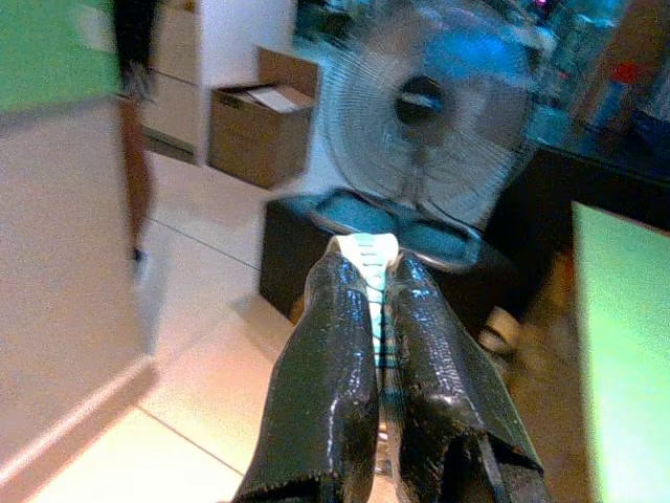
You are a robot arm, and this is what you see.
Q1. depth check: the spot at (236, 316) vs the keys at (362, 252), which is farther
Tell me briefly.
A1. I'd go with the spot at (236, 316).

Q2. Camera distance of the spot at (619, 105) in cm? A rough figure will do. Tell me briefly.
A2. About 111 centimetres from the camera.

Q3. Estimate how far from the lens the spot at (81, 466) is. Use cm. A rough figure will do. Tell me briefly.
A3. It's about 75 centimetres away.

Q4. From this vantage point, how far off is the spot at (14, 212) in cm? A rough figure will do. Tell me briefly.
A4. Looks like 51 centimetres.

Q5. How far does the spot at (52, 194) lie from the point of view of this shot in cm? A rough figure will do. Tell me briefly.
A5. It's about 55 centimetres away.

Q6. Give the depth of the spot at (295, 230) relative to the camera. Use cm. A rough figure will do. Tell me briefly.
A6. Somewhere near 92 centimetres.

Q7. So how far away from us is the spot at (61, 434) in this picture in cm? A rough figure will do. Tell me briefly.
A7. 72 centimetres.

